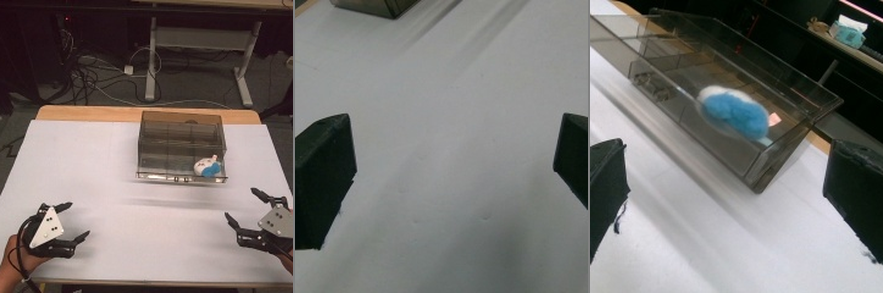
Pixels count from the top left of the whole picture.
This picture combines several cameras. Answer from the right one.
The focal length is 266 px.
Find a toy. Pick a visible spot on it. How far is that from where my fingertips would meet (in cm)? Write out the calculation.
Where the fingertips would meet: pixel (725, 161), depth ≈ 11.2 cm
Toy: pixel (733, 114), depth ≈ 19.8 cm
Forward = object depth - fingertip depth = 19.8 - 11.2 = 8.6 cm
Right of the fingertips ≈ 1.3 cm
Down from the fingertips ≈ -3.0 cm
Total distance = √(forward² + right² + down²) = √(8.6² + 1.3² + (-3.0)²) = 9.2 cm
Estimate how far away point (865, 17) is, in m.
1.34
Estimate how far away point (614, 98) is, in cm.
33.1
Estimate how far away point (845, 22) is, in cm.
120.4
